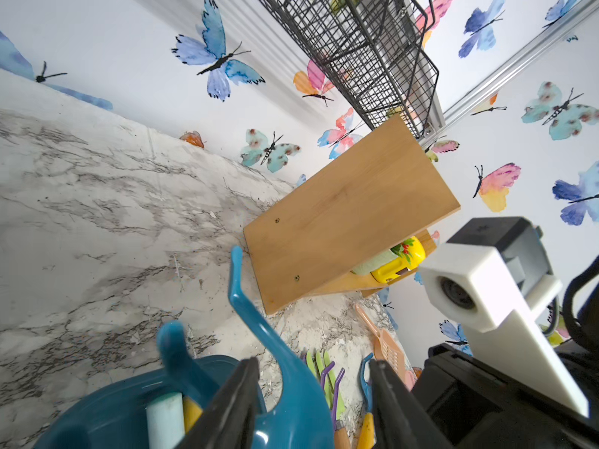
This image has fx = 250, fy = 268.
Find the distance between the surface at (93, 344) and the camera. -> 23.0 cm
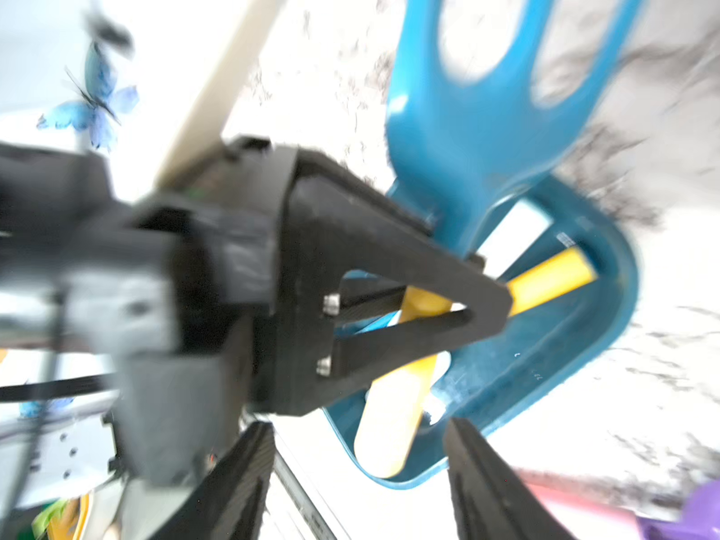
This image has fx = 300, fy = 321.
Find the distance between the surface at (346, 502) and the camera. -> 33.3 cm
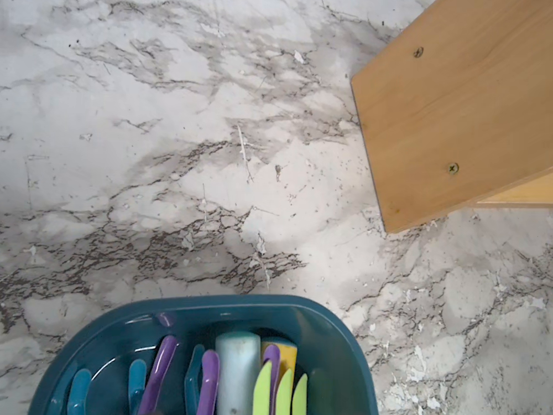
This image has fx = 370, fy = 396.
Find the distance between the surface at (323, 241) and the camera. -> 30.1 cm
